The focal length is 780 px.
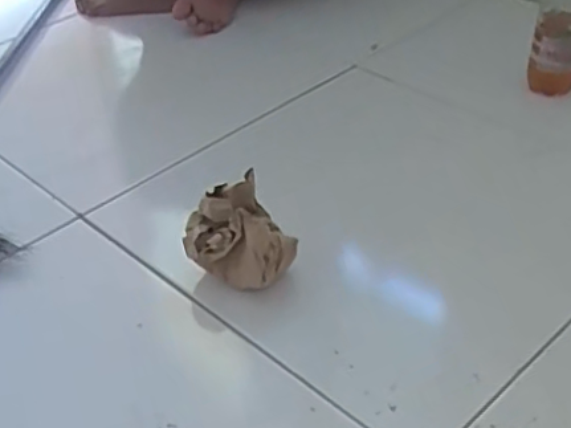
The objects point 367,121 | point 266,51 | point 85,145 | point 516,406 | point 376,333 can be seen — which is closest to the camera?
point 516,406

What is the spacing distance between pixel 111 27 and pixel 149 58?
9.5 cm

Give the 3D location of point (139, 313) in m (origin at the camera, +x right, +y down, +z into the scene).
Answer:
(-0.148, 0.101, 0.781)

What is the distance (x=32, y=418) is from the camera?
2.241ft

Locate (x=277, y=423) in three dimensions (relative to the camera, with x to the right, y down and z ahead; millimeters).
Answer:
(-7, 183, 676)

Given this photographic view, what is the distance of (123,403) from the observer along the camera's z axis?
69.1 cm

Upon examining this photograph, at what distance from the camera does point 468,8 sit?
1.337 m

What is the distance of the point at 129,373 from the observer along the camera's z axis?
72.4 cm

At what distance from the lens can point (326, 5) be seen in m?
1.397

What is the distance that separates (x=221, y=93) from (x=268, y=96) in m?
0.108

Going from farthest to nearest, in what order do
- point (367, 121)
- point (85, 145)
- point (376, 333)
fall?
point (85, 145) > point (367, 121) > point (376, 333)

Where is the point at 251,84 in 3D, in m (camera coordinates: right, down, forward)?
(-0.065, -0.241, 1.456)

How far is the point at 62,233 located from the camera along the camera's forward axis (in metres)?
0.893

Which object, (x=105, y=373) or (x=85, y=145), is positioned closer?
(x=105, y=373)

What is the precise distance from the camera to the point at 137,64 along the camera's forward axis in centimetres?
141.3

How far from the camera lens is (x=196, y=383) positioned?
71.7 cm

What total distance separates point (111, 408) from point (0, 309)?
0.641 feet

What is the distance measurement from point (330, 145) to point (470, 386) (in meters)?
0.618

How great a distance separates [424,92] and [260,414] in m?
0.714

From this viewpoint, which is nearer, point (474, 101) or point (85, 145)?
point (474, 101)

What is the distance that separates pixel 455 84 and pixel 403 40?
0.110 m

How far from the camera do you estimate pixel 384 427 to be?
685 mm

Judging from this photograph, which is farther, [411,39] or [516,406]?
[411,39]
